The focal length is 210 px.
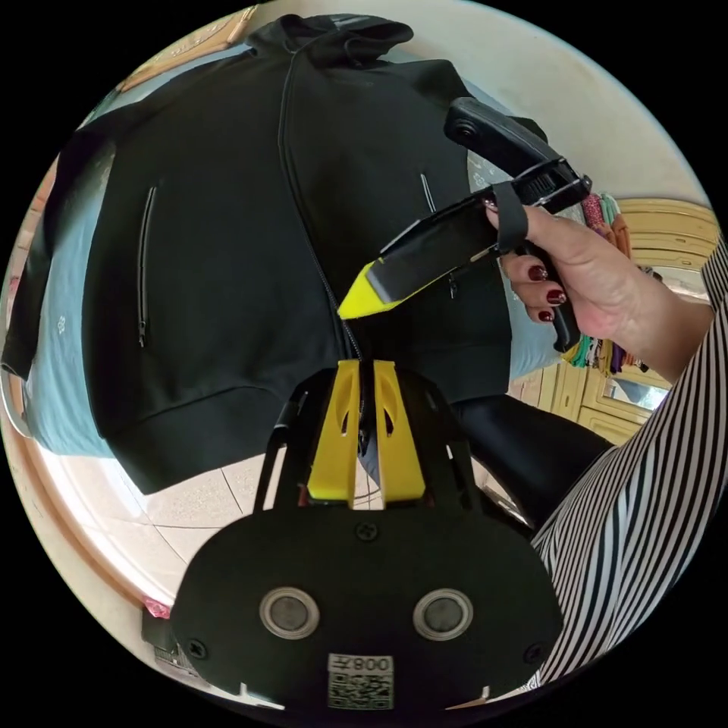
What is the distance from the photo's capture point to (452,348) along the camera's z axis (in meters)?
0.247

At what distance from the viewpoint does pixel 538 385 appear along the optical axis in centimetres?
123.3

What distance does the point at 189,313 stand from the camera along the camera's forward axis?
0.494ft

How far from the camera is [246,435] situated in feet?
0.599

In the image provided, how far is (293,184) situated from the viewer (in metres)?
0.160

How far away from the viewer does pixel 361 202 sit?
0.613 feet

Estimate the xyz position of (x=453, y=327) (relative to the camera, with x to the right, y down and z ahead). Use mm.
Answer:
(106, -51, 244)

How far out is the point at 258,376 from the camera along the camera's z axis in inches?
7.09

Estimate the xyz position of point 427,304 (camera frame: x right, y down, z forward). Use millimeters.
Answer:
(68, -74, 229)

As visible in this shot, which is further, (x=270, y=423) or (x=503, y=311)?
(x=503, y=311)

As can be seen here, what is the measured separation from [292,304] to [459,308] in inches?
7.61

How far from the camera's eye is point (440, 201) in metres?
0.216

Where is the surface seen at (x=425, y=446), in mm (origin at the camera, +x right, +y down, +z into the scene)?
(23, 29, 77)

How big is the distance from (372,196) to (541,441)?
396 mm

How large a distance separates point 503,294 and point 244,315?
0.330 metres

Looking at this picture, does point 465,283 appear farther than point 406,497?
Yes

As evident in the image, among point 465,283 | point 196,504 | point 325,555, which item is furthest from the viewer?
point 196,504

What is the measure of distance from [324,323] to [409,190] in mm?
194

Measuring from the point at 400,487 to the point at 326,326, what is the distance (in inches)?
6.38

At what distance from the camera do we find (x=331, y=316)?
19.7 cm

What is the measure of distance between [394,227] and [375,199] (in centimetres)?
3.8

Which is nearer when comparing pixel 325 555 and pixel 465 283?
pixel 325 555

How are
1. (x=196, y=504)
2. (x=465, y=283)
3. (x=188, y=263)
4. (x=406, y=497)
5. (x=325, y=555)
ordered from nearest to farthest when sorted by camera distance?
(x=325, y=555), (x=406, y=497), (x=188, y=263), (x=465, y=283), (x=196, y=504)
